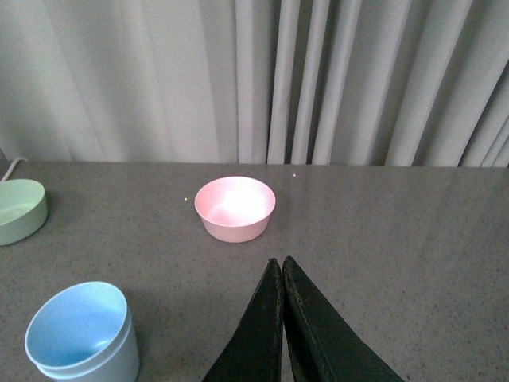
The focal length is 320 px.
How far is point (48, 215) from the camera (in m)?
0.522
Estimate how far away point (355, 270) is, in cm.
42.3
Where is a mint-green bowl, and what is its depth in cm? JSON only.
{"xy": [21, 218], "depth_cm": 45.2}
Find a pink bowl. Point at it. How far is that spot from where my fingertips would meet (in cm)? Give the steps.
Where the fingertips would meet: pixel (279, 266), depth ≈ 10.0 cm
Pink bowl: pixel (234, 206), depth ≈ 53.1 cm
Forward = object depth - fingertip depth = 53.1 - 10.0 = 43.1 cm
Right of the fingertips ≈ -4.2 cm
Down from the fingertips ≈ -0.3 cm
Distance = sqrt(forward^2 + right^2 + down^2) = sqrt(43.1^2 + (-4.2)^2 + (-0.3)^2) = 43.3 cm
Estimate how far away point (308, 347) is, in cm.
6.8
